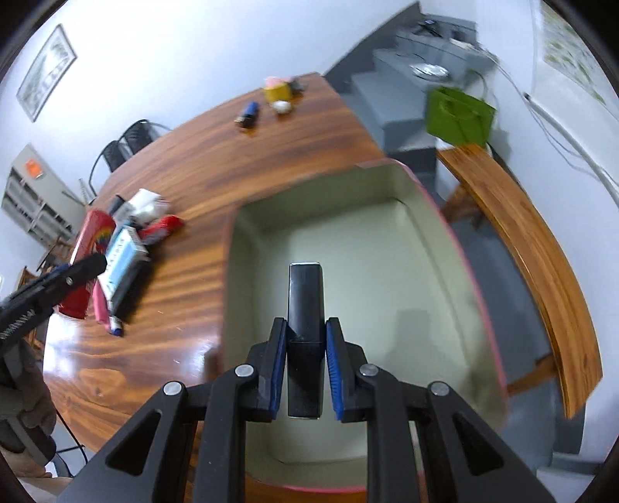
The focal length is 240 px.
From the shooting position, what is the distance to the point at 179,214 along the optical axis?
0.36 m

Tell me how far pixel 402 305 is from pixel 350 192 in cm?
12.4

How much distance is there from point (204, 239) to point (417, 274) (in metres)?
0.27

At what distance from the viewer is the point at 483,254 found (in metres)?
0.91

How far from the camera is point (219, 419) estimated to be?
0.05m

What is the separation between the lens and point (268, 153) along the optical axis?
1.215 feet

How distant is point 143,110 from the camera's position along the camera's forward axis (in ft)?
4.71

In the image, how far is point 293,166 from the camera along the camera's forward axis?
33.2 cm

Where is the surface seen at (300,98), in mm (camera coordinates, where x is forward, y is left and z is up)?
(477, 11, 403)

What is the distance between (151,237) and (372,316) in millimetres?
343

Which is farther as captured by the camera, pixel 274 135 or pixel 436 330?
pixel 274 135

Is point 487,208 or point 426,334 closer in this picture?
point 426,334

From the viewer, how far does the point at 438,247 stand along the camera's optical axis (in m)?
0.18

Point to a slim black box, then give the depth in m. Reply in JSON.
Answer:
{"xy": [306, 286], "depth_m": 0.119}

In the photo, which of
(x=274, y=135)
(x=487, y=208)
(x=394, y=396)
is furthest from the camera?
(x=487, y=208)

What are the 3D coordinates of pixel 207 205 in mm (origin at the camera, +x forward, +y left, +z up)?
(344, 153, 93)

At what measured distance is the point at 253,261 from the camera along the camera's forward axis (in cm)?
25.0

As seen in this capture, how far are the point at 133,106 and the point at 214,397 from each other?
2505 mm

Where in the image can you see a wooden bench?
(522, 240)
